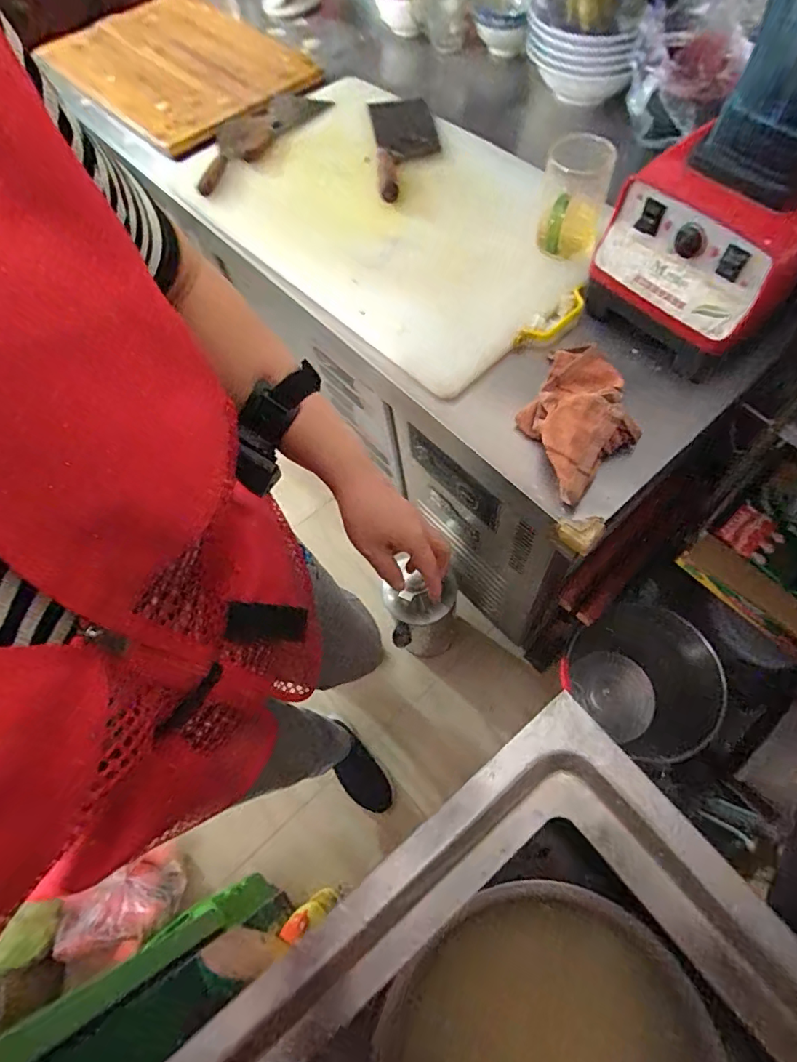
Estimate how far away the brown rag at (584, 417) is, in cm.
57.8
